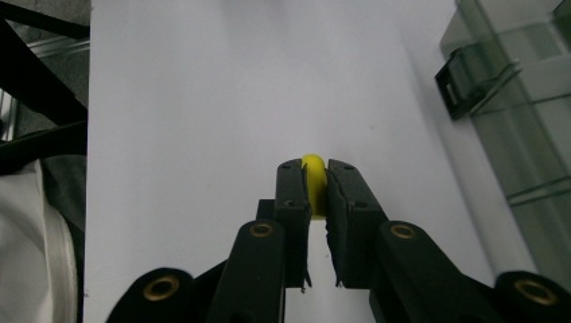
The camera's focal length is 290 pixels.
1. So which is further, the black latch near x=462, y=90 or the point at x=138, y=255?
the point at x=138, y=255
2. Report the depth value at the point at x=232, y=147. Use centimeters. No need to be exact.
17 cm
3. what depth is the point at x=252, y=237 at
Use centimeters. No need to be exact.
7 cm
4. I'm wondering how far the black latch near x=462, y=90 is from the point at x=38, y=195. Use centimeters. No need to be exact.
36 cm
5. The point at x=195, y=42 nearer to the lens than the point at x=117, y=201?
no
